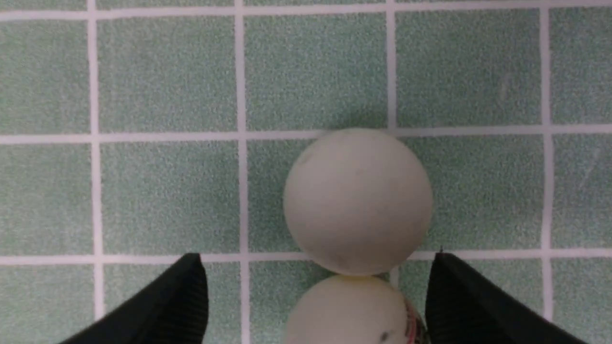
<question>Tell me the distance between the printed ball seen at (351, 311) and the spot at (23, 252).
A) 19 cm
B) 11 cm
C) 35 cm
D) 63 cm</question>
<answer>B) 11 cm</answer>
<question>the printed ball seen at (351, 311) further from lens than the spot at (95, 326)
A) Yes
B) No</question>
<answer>A) Yes</answer>
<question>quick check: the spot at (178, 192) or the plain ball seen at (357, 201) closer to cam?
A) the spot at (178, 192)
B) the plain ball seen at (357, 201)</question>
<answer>B) the plain ball seen at (357, 201)</answer>
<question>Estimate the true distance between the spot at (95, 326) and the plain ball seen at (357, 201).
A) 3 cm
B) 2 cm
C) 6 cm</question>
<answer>C) 6 cm</answer>
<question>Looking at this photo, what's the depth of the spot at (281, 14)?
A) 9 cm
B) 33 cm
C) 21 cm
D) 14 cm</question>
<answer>D) 14 cm</answer>
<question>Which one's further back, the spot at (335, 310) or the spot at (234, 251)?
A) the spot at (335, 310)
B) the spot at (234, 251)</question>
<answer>B) the spot at (234, 251)</answer>
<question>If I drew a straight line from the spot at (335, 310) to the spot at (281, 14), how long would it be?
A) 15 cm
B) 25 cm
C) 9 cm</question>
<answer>C) 9 cm</answer>
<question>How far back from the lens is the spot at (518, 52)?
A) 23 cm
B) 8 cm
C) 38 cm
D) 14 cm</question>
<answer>D) 14 cm</answer>
